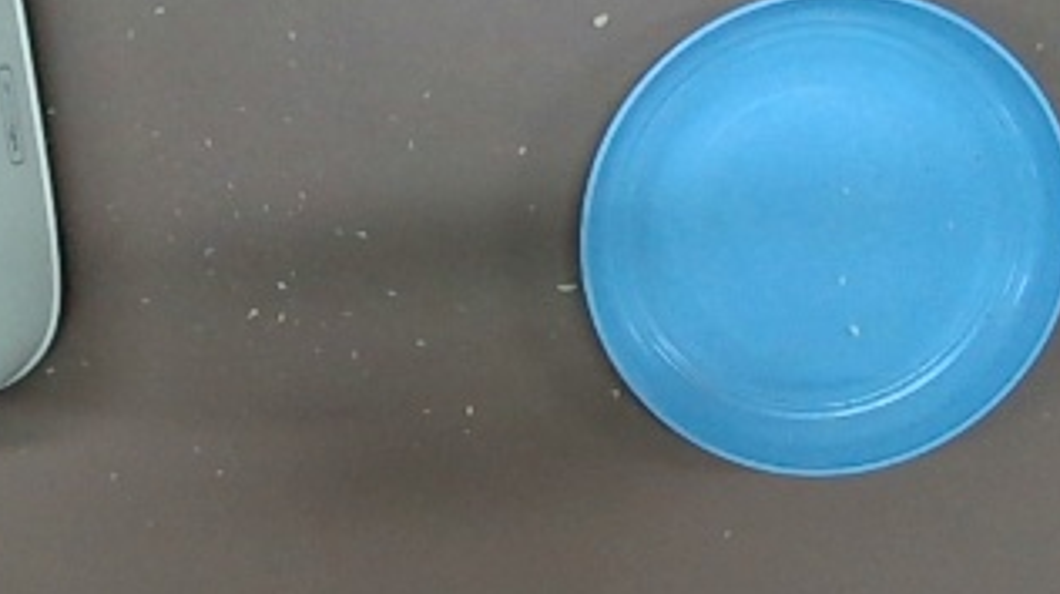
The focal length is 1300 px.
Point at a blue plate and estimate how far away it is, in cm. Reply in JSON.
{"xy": [833, 216], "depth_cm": 53.5}
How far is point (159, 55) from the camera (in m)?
0.529
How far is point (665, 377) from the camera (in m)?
0.542
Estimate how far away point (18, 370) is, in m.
0.524
